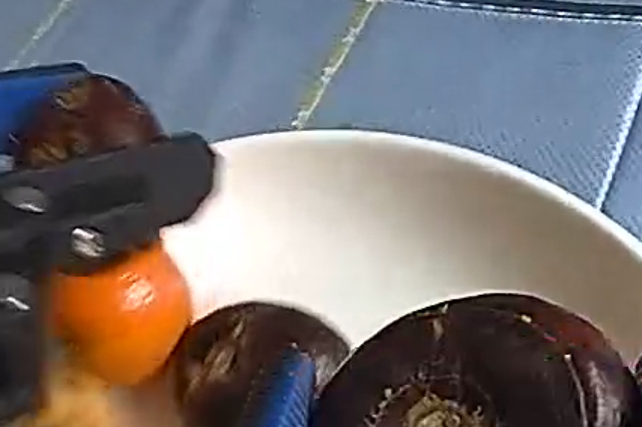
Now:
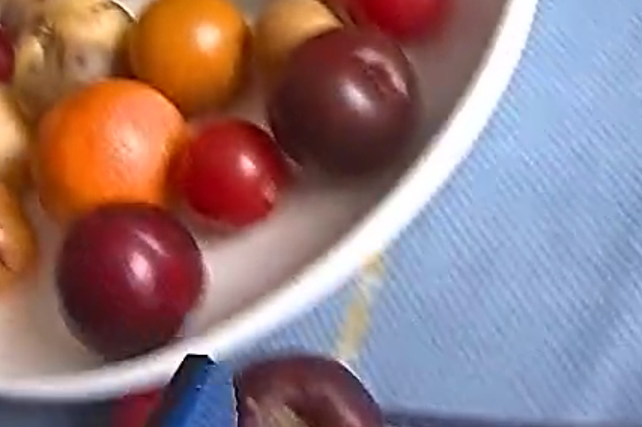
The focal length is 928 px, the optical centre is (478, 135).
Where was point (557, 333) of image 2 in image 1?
out of view
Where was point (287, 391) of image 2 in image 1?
out of view
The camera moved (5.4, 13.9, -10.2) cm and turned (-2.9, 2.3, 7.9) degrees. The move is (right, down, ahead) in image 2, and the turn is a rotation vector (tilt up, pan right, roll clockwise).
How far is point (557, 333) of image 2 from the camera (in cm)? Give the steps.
Same point in image 1: out of view, so can't triangulate
Depth ≈ 22.1 cm
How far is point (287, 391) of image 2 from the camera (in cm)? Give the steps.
Same point in image 1: out of view, so can't triangulate
Depth ≈ 20.3 cm
